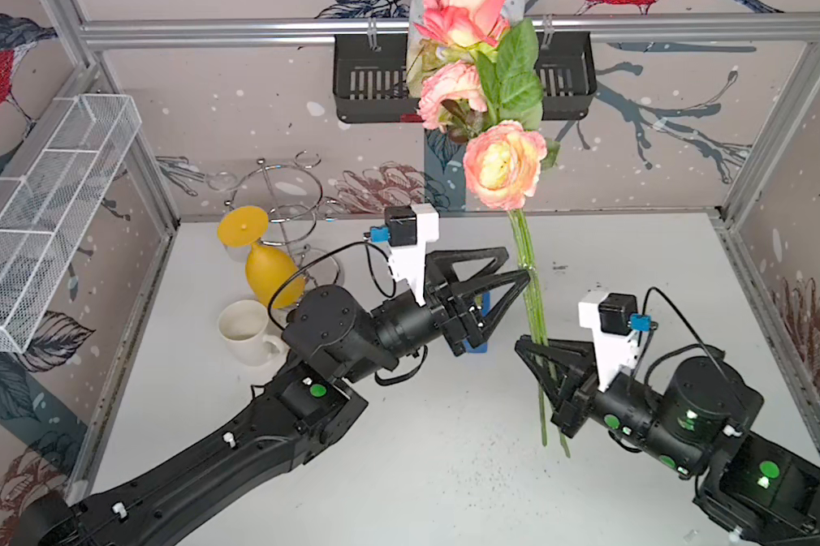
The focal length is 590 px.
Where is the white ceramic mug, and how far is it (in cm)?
(242, 325), 98.4 cm
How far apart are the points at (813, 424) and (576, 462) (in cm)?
41.8
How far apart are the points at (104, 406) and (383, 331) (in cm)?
69.8
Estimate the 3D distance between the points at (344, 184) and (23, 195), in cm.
58.5
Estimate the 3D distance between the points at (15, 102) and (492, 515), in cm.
89.9
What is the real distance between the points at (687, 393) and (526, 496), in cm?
45.0
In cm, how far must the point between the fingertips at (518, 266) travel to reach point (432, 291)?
9.6
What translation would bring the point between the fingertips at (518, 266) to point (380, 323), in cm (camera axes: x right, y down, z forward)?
-13.8, 5.5, -2.3
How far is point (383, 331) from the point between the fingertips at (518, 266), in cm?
15.1
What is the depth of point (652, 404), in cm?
57.7
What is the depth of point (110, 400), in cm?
102.0
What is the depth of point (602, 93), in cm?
108.2
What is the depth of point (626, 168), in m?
1.200
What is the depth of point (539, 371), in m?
0.632
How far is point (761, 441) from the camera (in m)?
0.536
